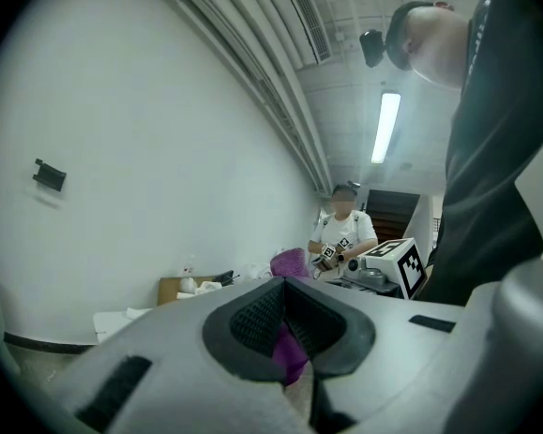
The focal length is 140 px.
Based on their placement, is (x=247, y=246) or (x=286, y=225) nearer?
(x=247, y=246)

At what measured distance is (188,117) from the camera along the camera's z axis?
0.820 meters

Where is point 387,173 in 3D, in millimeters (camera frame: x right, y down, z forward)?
(2144, -786, 2067)

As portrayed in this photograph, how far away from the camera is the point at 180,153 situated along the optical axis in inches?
33.46

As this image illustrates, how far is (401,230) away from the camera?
2.895 m

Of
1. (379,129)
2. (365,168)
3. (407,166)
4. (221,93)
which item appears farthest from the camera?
(365,168)

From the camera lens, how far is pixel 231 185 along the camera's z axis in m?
1.289

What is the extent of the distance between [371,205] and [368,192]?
40.8cm

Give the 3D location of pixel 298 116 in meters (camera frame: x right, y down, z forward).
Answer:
(0.305, -1.183, 1.423)

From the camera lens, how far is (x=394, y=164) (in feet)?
5.905

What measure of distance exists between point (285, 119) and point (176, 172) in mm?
1467

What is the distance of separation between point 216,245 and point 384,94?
2.048 meters

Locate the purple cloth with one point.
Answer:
[288, 348]

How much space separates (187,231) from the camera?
39.27 inches

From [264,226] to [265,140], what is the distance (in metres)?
1.083

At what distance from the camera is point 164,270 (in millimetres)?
864

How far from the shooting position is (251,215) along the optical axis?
1.596 m

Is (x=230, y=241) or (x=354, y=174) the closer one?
(x=230, y=241)
